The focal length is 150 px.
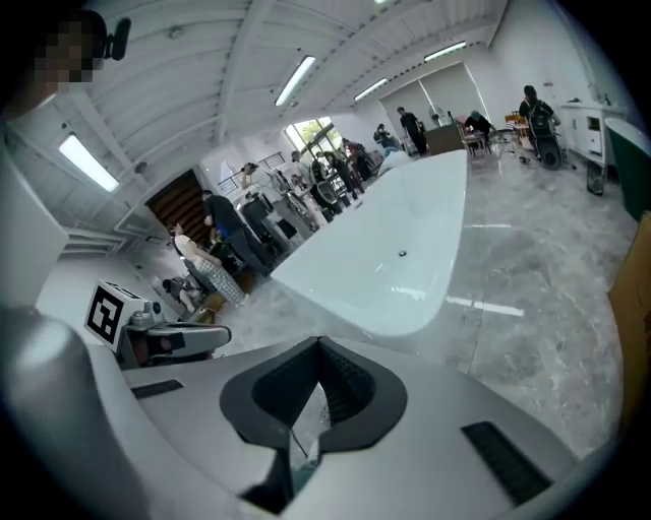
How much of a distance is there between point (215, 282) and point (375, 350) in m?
2.435

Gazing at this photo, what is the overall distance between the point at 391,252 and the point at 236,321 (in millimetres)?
2038

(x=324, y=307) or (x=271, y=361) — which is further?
(x=324, y=307)

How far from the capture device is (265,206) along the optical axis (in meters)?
3.112

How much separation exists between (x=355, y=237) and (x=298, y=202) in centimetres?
172.7

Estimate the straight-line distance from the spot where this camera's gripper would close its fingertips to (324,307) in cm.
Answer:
29.1

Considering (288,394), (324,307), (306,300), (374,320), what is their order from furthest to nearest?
(306,300)
(324,307)
(374,320)
(288,394)

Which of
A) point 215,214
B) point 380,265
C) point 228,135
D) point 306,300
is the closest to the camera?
point 306,300

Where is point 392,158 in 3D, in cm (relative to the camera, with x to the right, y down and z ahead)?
(95.0, -140.1, 178.8)

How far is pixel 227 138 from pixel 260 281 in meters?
2.985

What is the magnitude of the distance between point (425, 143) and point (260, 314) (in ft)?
18.509

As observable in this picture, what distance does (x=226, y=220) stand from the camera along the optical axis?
6.521ft

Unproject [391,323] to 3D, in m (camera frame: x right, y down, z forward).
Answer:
(0.122, 0.115, 0.250)

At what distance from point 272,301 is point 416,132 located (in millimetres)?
5349

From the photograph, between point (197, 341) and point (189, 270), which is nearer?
point (197, 341)

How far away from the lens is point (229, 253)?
2378 millimetres

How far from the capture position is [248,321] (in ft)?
5.489

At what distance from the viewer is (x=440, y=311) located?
219mm

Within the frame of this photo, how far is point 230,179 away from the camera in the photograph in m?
2.847

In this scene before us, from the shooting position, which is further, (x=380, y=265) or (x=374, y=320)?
(x=380, y=265)

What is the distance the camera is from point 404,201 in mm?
1204

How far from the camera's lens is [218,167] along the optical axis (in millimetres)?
2617

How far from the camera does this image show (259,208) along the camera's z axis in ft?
10.052

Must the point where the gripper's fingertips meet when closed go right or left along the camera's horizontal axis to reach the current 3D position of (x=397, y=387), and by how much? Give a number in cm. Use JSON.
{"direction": "right", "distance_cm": 3.7}

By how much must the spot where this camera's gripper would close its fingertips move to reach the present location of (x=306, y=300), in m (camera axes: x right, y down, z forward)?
(-0.049, 0.081, 0.387)

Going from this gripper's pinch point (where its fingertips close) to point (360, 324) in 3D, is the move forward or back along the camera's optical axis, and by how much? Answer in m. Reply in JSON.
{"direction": "forward", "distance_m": 0.184}

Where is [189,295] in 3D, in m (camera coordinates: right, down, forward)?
(-2.790, 0.739, 2.540)
